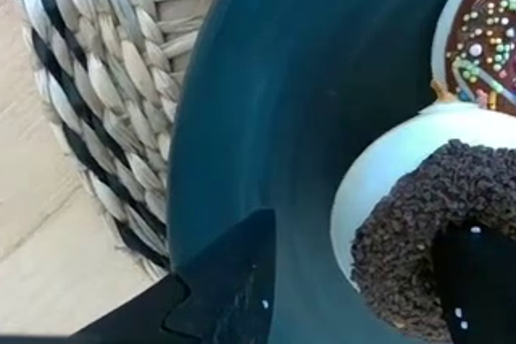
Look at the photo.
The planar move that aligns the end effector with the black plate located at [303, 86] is 1 centimetre to the left and 3 centimetres up.
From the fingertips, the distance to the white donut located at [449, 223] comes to 3 centimetres.
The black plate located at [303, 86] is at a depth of 12 centimetres.
